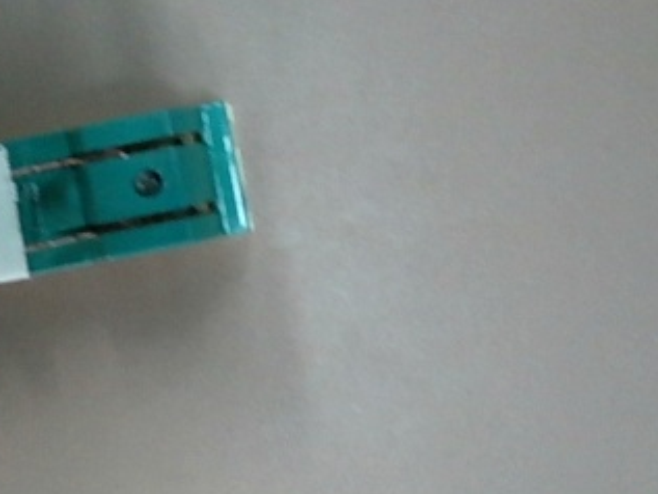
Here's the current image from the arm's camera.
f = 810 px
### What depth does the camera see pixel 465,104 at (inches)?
11.7in

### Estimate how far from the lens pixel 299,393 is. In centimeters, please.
29.8cm

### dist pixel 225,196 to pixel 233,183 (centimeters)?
0.6cm

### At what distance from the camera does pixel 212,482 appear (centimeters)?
29.5cm

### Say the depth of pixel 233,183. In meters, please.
0.263m

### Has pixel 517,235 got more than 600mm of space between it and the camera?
no

